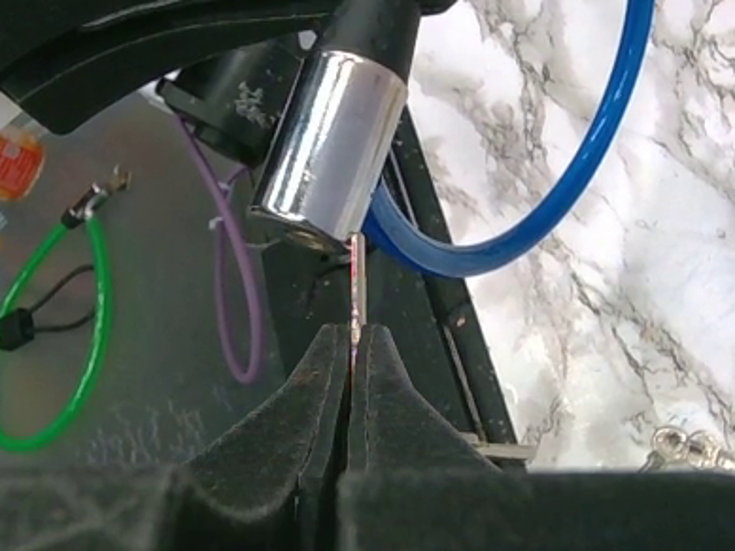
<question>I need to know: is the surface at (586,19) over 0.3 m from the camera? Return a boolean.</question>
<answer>true</answer>
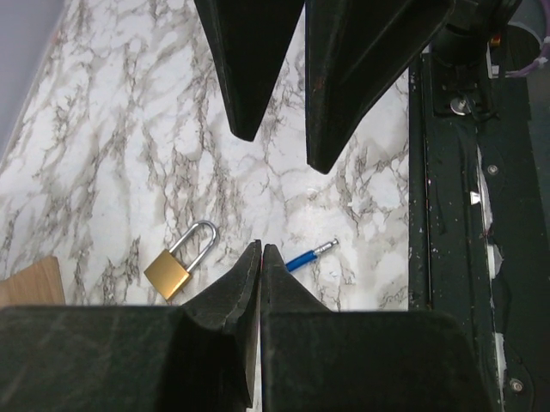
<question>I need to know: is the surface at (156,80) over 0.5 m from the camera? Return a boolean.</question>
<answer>true</answer>
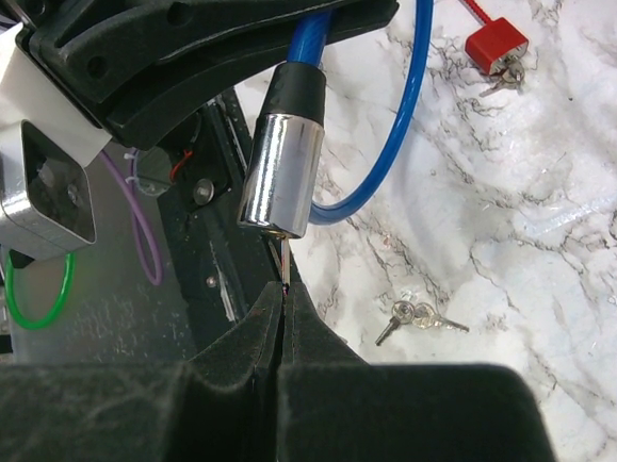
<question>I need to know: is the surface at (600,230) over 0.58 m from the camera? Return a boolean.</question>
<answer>false</answer>
